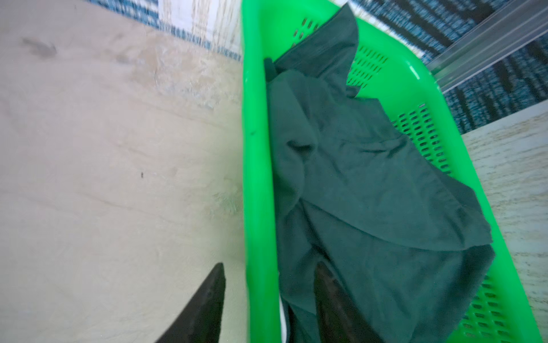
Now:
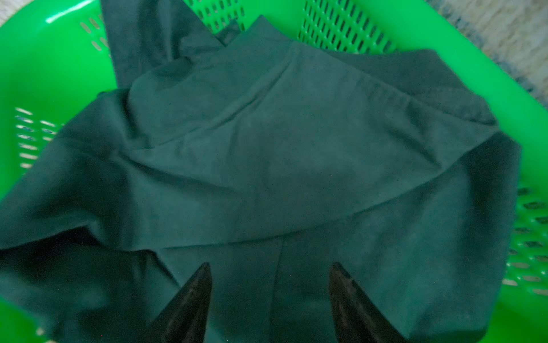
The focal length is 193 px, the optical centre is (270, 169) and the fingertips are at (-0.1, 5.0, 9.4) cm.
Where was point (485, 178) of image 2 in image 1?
[473, 263]
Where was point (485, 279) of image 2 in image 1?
[452, 317]
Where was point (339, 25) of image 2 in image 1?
[420, 136]
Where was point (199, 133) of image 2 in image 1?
[353, 147]
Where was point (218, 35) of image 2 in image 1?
[347, 86]
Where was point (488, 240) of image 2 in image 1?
[462, 296]
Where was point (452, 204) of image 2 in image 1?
[451, 270]
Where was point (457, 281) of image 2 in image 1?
[436, 315]
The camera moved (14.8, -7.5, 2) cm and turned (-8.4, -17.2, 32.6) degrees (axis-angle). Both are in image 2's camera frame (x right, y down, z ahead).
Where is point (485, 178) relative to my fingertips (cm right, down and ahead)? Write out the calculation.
Match in image 1: (473, 263)
Lens distortion: small
Corrected for the turn = (473, 263) rotated by (8.4, 17.2, -32.6) degrees = (679, 64)
Disparity in x = 679 - 485 = 194 px
Pixels from centre = 679 - 270 = 409 px
Depth = (focal length * move right - pixels from centre * move ahead) / disparity = (193 * 14.8 - 409 * 2) / 194 = (2856.4 - 818) / 194 = 2038.4 / 194 = 10.5 cm
Right of the camera = (x - centre x) * depth / focal length = (485 - 270) * 10.5 / 193 = 11.7 cm
Down from the camera = (y - centre y) * depth / focal length = (178 - 169) * 10.5 / 193 = 0.5 cm
Offset = (right, down, depth) - fingertips = (11.7, 0.5, 10.5) - (-0.1, 5.0, 9.4) = (11.8, -4.5, 1.1) cm
If I closed now, would that point be between the fingertips? no
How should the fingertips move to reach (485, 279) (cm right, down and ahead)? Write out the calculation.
Match in image 1: (452, 317)
Lens distortion: small
Corrected for the turn = (452, 317) rotated by (8.4, 17.2, -32.6) degrees = (668, 153)
Disparity in x = 668 - 485 = 183 px
Pixels from centre = 668 - 270 = 398 px
Depth = (focal length * move right - pixels from centre * move ahead) / disparity = (193 * 14.8 - 398 * 2) / 183 = (2856.4 - 796) / 183 = 2060.4 / 183 = 11.3 cm
Right of the camera ≈ 12.6 cm
Down from the camera ≈ 6.1 cm
Offset = (right, down, depth) - fingertips = (12.6, 6.1, 11.3) - (-0.1, 5.0, 9.4) = (12.7, 1.1, 1.9) cm
If I closed now, would that point be between the fingertips? no
